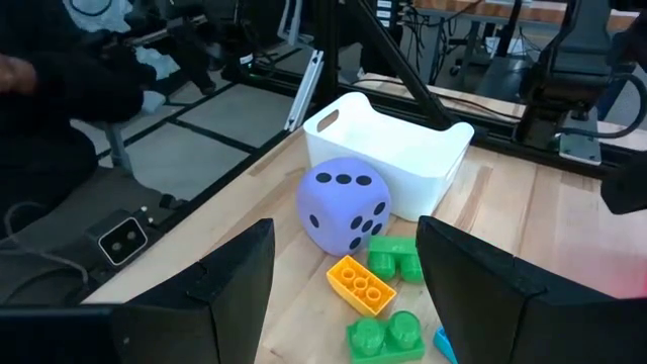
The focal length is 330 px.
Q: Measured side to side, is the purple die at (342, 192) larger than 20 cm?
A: no
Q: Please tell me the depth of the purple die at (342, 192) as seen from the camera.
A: 333 mm
